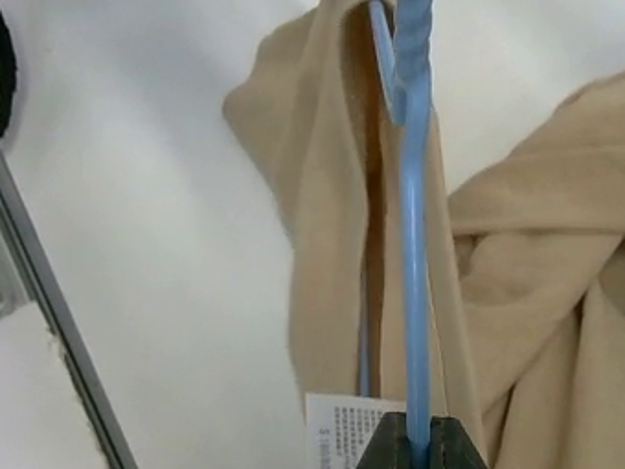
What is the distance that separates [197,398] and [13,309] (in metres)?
0.124

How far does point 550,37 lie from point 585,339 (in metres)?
0.200

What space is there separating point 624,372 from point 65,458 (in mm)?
292

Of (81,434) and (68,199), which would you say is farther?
(68,199)

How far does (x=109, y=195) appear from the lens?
0.468 m

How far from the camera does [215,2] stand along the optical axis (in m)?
0.518

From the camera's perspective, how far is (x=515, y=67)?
1.430 feet

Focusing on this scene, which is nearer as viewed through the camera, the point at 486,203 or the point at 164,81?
the point at 486,203

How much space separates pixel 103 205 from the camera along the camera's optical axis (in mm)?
466

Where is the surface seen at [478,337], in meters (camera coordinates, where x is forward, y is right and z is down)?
(0.336, 0.079, 0.049)

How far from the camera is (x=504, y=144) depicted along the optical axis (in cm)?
41.4

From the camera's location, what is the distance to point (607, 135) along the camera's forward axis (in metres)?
0.352

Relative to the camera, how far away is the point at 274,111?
44.9cm

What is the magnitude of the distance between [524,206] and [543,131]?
0.138ft

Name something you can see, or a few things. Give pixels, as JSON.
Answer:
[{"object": "light-blue wire hanger", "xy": [418, 151]}, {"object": "white label", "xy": [333, 436]}]

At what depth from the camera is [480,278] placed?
1.134 feet

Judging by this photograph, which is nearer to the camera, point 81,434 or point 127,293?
point 81,434

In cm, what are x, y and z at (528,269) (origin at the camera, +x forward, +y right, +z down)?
(34.5, 10.5, 1.6)
